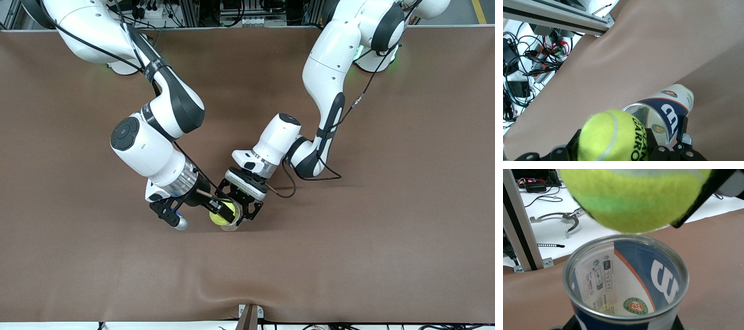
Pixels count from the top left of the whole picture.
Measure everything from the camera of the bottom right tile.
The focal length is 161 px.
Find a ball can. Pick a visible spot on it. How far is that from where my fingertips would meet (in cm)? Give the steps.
Where the fingertips would meet: pixel (626, 321), depth ~ 16.4 cm
Ball can: pixel (628, 296), depth ~ 17.1 cm
Forward = object depth - fingertip depth = 17.1 - 16.4 = 0.7 cm
Right of the fingertips ~ 0.1 cm
Down from the fingertips ~ -2.4 cm
Straight-line distance = sqrt(forward**2 + right**2 + down**2) = sqrt(0.7**2 + 0.1**2 + (-2.4)**2) = 2.5 cm
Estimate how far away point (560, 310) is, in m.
0.290
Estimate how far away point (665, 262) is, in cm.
13.7
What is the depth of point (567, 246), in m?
0.464
